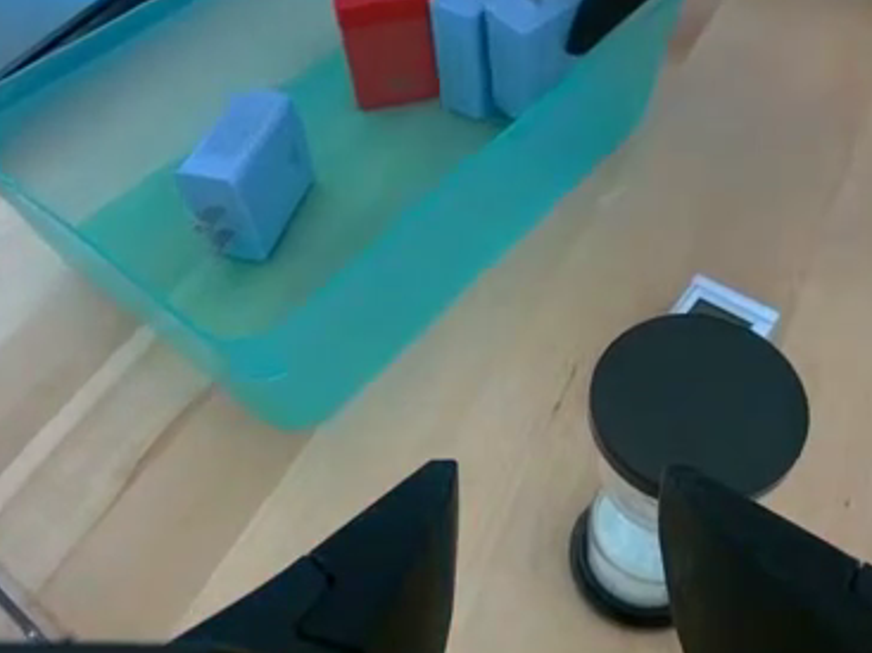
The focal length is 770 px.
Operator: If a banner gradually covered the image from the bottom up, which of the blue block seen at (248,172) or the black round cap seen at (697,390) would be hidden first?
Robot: the black round cap
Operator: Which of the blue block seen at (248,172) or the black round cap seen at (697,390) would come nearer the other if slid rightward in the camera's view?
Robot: the blue block
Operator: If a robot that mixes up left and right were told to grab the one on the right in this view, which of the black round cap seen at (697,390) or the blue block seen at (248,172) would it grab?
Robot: the blue block
